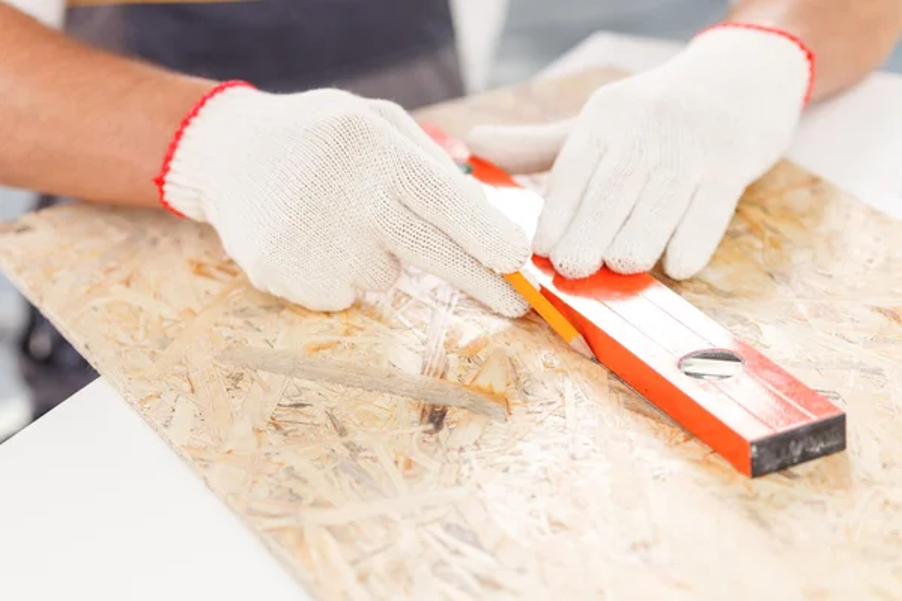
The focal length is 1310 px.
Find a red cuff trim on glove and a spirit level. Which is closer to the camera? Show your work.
Red cuff trim on glove: pixel (182, 132), depth ≈ 73.0 cm
Spirit level: pixel (678, 352), depth ≈ 63.1 cm
Comparison: 63.1 < 73.0
Answer: spirit level
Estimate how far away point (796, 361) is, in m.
0.652
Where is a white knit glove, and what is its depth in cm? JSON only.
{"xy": [335, 197], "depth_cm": 68.1}
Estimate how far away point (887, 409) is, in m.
0.622
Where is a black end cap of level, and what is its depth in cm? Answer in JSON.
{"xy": [799, 445], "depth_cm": 58.7}
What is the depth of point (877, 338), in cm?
66.5
